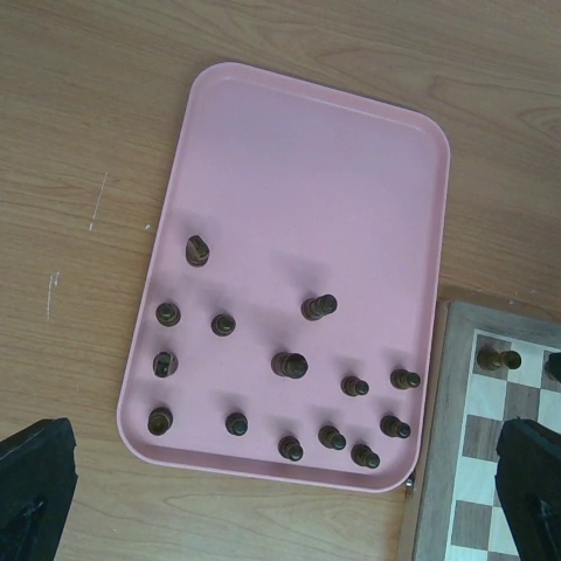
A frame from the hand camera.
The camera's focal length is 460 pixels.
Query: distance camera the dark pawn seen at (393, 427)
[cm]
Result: 33.5 cm or so.
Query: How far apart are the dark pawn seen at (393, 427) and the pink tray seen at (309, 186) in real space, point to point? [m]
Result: Roughly 0.196 m in a straight line.
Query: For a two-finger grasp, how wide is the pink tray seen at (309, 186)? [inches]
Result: About 8.7 in across.
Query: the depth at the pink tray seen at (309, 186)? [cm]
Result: The depth is 36.9 cm.
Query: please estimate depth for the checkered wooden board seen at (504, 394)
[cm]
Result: Looks like 34.8 cm.
